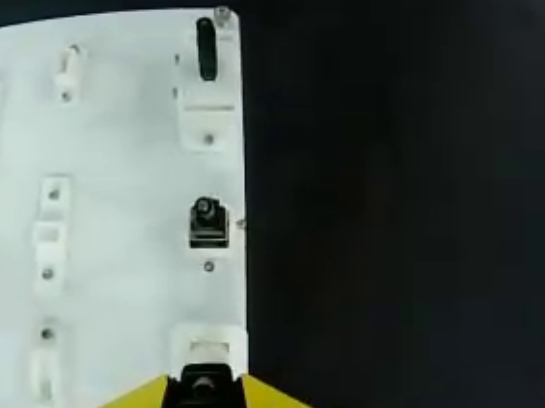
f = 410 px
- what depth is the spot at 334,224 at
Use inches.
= 8.0
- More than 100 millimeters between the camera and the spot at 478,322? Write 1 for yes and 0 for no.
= 1
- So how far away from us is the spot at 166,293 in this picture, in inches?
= 7.0
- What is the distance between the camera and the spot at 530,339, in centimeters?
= 20.4
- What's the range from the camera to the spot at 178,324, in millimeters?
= 176
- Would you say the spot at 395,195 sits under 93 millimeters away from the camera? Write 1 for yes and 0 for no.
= 0
